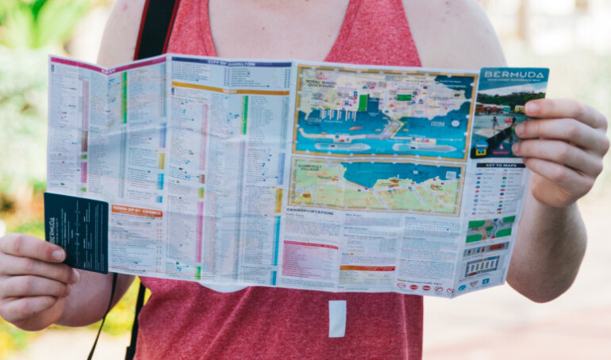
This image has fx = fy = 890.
What's the physical length of the tourist map of bermuda at <286, 173>? Answer: ~470 mm
From the camera, how far is the tourist map of bermuda at <286, 173>? Answer: ~878 mm
